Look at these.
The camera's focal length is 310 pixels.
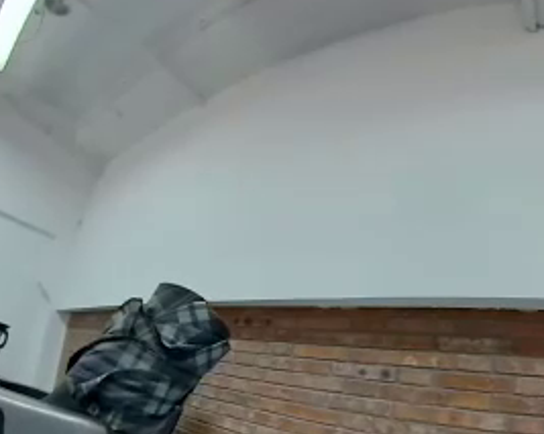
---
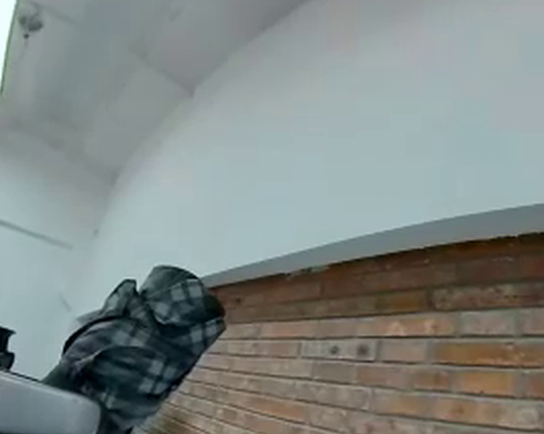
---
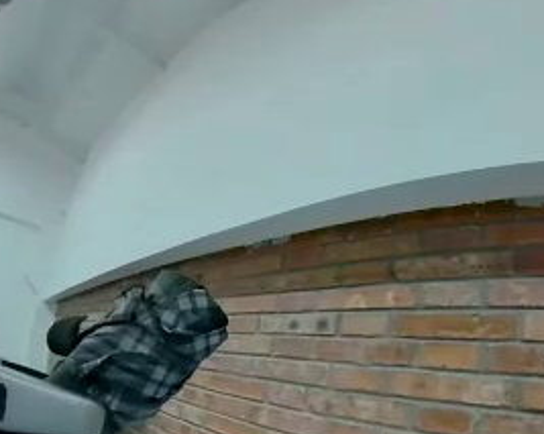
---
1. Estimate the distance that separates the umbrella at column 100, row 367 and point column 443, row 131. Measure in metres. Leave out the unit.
0.65
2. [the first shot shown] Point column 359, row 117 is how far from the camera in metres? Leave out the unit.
1.50
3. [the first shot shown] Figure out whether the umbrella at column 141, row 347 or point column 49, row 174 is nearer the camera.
umbrella at column 141, row 347
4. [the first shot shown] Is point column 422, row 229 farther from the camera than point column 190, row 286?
no
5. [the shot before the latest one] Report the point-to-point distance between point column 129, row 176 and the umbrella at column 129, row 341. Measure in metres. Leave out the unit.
3.35
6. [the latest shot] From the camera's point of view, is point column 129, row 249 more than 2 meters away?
no
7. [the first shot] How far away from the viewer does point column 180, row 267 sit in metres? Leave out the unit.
1.71
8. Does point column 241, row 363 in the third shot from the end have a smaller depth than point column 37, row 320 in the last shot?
yes
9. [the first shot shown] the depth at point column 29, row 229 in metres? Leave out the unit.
2.88
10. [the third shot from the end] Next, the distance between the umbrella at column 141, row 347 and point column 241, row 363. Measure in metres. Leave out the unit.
1.29
